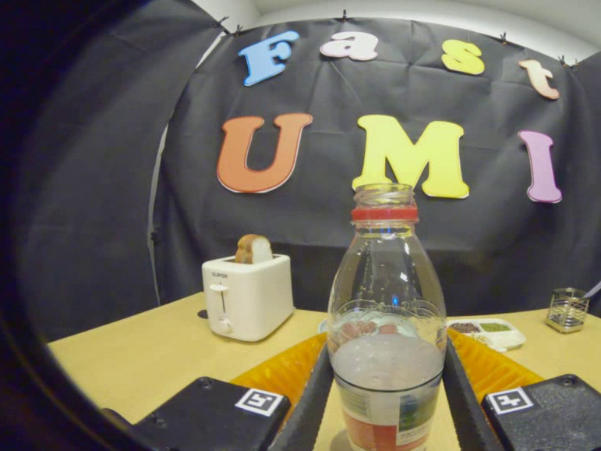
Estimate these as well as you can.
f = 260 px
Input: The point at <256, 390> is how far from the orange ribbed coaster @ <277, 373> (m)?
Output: 0.023 meters
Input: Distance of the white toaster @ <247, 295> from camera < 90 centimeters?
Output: Yes
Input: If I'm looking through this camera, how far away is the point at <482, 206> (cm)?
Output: 58.8 centimeters
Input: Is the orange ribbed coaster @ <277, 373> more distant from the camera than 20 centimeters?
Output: No
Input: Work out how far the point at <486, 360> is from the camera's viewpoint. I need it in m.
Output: 0.075 meters
